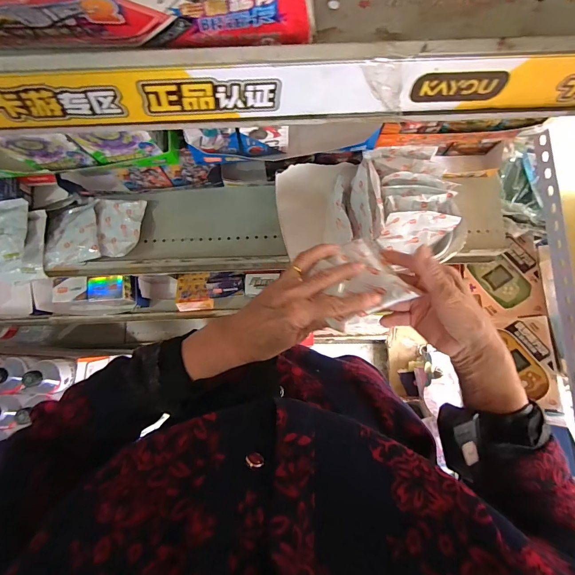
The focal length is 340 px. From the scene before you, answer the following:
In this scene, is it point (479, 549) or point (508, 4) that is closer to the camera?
point (508, 4)

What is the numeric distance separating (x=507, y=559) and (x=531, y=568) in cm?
1.2

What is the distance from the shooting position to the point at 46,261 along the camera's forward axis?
0.519 metres

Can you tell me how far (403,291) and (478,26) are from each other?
0.697 feet

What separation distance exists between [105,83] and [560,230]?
54.1 cm

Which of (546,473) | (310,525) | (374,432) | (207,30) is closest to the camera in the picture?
(207,30)

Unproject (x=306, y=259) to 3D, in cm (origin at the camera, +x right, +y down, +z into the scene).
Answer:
(1.8, -2.7, 33.3)

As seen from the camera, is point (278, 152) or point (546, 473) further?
point (278, 152)

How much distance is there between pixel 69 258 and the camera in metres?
0.511

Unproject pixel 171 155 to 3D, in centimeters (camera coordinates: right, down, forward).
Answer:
(-14.4, -16.3, 42.5)

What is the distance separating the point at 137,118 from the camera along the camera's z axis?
18.0 centimetres

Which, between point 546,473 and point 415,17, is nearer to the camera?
point 415,17

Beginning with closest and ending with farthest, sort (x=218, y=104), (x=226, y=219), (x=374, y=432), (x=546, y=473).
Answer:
(x=218, y=104) → (x=374, y=432) → (x=546, y=473) → (x=226, y=219)

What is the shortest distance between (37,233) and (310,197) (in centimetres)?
41.1

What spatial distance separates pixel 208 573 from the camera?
176 mm

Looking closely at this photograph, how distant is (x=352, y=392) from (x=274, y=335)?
11.3 cm

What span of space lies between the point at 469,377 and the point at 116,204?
1.723 ft

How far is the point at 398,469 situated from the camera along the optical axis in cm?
21.2

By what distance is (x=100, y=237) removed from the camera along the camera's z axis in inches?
20.44

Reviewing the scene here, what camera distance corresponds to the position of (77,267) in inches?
21.19

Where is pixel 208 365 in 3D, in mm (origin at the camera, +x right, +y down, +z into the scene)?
(-74, 73, 321)

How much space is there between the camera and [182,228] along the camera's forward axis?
0.542m

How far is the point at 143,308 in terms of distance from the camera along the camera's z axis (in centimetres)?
81.3
